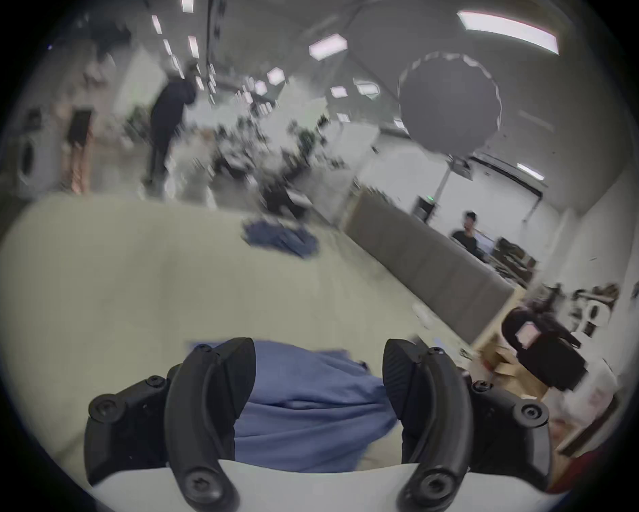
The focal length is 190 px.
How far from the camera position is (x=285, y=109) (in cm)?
476.0

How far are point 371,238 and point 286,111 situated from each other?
5.80m

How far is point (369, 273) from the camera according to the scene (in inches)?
38.86

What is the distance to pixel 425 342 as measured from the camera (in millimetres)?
625

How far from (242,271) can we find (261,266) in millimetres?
84

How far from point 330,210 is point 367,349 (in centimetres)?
288.4

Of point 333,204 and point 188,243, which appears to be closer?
point 188,243

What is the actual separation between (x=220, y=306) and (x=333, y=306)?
0.35 metres

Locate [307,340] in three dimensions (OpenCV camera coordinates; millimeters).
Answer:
(-31, 209, 448)

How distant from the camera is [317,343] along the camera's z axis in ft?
1.48

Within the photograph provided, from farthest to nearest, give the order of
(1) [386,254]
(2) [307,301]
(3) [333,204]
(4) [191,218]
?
(3) [333,204] → (1) [386,254] → (4) [191,218] → (2) [307,301]

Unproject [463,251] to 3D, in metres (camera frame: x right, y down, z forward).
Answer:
(0.715, -0.023, 0.786)

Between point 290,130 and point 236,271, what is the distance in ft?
20.00

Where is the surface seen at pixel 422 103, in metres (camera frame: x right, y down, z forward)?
(0.758, -1.127, 0.988)

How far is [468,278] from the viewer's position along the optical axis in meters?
0.75

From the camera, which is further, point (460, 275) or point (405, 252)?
point (405, 252)

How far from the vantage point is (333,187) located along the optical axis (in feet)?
10.40

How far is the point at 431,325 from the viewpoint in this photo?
2.462 ft

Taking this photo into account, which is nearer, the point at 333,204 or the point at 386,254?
the point at 386,254

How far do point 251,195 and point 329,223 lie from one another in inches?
56.54

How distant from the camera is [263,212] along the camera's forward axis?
2602 millimetres

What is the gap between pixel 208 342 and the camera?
1.055ft

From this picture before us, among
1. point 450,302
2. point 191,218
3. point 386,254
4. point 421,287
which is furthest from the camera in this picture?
point 386,254
